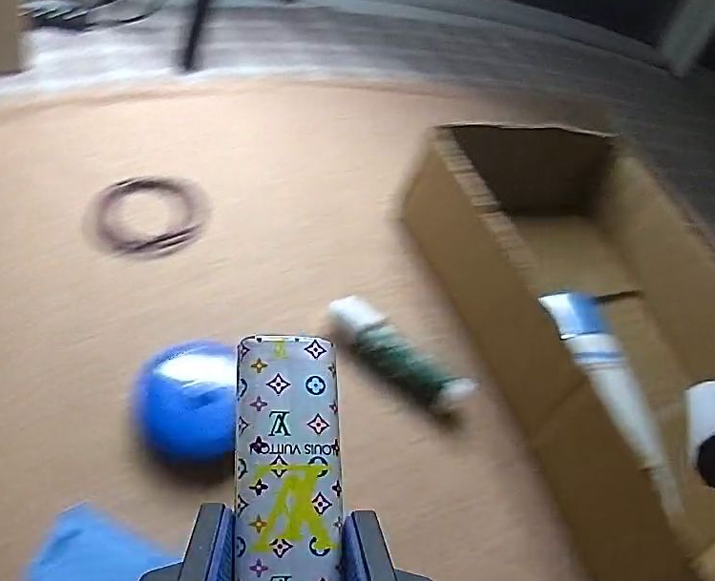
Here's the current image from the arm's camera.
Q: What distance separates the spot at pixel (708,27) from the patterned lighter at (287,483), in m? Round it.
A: 1.04 metres.
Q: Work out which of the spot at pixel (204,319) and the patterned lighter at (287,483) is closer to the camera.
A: The patterned lighter at (287,483).
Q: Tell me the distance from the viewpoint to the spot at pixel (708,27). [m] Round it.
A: 0.79 metres.
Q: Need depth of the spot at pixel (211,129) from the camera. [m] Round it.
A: 0.34 metres.
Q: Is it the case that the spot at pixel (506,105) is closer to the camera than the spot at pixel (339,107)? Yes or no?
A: No.
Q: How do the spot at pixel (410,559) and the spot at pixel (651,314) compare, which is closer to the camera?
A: The spot at pixel (410,559).
